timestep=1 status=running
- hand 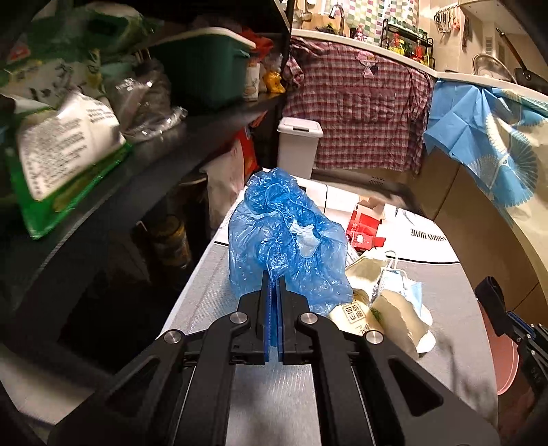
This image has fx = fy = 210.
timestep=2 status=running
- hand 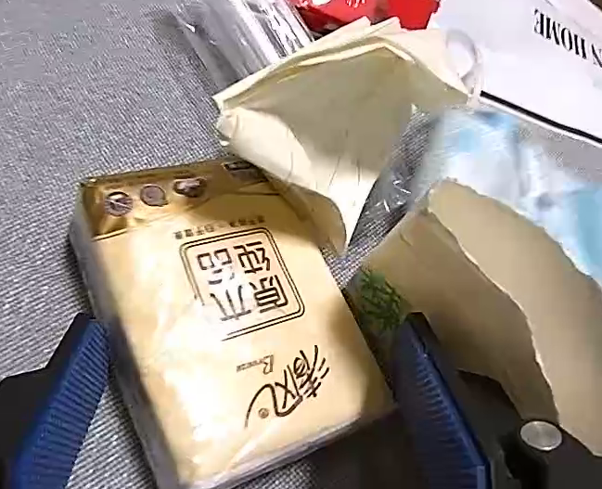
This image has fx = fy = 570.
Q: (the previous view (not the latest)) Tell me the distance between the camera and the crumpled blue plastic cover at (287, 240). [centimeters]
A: Approximately 14cm.
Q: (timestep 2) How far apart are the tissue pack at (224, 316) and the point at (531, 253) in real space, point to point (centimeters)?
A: Looks like 6cm.
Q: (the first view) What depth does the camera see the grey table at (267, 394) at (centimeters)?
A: That's 15cm.
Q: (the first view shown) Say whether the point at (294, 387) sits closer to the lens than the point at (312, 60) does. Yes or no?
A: yes
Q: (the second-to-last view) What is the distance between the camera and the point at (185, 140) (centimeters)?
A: That's 21cm.
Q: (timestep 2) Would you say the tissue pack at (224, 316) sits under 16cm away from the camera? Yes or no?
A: yes
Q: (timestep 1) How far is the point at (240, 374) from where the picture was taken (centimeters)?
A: Approximately 16cm.
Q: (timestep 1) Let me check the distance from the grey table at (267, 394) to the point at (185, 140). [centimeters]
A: That's roughly 28cm.
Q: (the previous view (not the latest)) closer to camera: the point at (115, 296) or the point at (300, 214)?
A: The point at (300, 214) is the nearer one.
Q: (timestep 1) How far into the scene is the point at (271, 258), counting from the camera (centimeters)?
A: 13cm or so.
